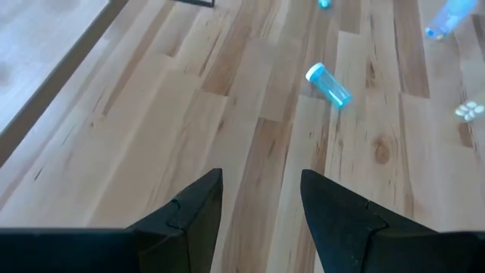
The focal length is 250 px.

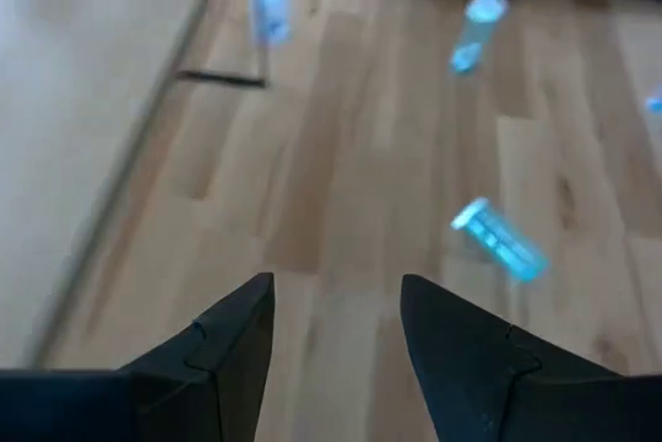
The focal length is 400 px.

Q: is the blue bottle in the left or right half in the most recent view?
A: Right
